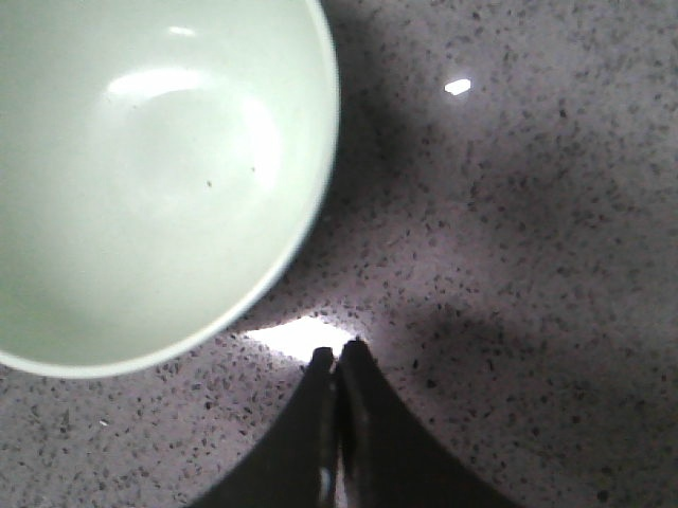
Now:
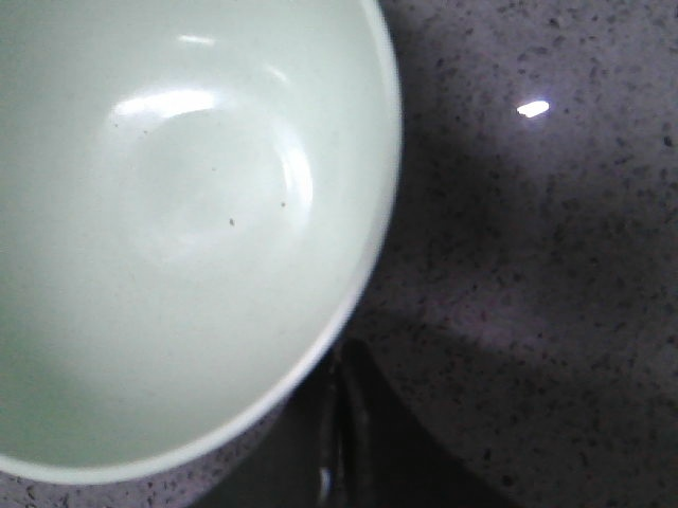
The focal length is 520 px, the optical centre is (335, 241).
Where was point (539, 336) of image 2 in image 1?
[458, 270]
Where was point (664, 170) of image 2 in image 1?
[559, 137]
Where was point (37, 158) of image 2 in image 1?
[44, 127]
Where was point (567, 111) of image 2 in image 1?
[484, 89]
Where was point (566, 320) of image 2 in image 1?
[479, 257]
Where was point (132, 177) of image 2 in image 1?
[125, 144]
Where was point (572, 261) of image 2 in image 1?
[485, 210]
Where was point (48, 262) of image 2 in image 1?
[55, 215]
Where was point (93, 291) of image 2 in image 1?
[94, 239]
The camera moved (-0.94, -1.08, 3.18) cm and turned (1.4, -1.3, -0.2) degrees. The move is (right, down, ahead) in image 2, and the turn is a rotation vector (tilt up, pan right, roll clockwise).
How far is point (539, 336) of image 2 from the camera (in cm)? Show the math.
Same point in image 1: (458, 270)
Lens distortion: small
With the camera's turn undone = (458, 270) rotated by (-1.4, 1.3, 0.2) degrees = (471, 283)
Parallax in x = 471 - 539 = -68 px
Pixels from centre = 471 - 335 = 136 px
Depth = (focal length × move right - pixels from centre × move ahead) / parallax = (520 × (-0.94) - 136 × 3.18) / (-68) = (-488.8 - 432.48) / (-68) = -921.28 / (-68) = 13.5 cm
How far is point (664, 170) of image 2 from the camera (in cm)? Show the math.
Same point in image 1: (559, 137)
Lens distortion: small
With the camera's turn undone = (559, 137) rotated by (-1.4, 1.3, 0.2) degrees = (572, 150)
Parallax in x = 572 - 664 = -92 px
Pixels from centre = 572 - 335 = 237 px
Depth = (focal length × move right - pixels from centre × move ahead) / parallax = (520 × (-0.94) - 237 × 3.18) / (-92) = (-488.8 - 753.66) / (-92) = -1242.46 / (-92) = 13.5 cm
